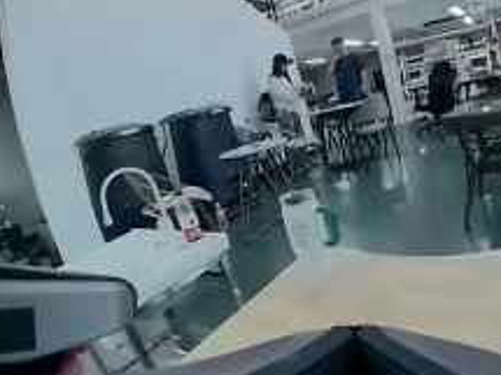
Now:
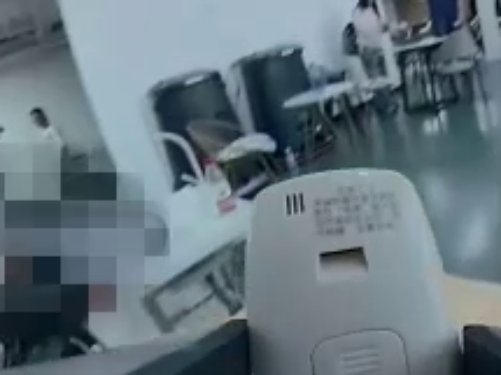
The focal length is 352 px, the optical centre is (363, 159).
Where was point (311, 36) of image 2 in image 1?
[235, 98]
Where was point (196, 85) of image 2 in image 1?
[131, 136]
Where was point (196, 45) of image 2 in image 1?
[126, 102]
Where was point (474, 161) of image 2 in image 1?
[397, 207]
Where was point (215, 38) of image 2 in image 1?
[144, 95]
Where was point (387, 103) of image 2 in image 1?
[302, 164]
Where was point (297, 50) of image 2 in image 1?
[225, 109]
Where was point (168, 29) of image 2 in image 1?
[102, 81]
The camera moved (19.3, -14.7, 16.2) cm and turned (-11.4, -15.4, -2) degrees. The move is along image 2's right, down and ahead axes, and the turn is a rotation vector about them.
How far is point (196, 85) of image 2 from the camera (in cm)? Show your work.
Match in image 1: (131, 136)
Lens distortion: too large to triangulate
Estimated depth ≈ 237.0 cm
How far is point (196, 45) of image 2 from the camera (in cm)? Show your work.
Match in image 1: (126, 102)
Lens distortion: too large to triangulate
Estimated depth ≈ 268.6 cm
